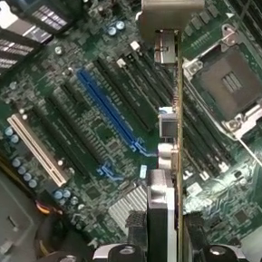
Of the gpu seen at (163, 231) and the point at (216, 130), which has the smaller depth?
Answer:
The gpu seen at (163, 231)
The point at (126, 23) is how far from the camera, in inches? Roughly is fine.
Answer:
About 14 in
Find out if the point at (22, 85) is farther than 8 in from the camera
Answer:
Yes
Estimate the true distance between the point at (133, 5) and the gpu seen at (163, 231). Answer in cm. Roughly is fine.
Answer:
About 26 cm
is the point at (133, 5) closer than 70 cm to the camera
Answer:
Yes
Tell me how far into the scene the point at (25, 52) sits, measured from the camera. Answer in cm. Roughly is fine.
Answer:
About 34 cm
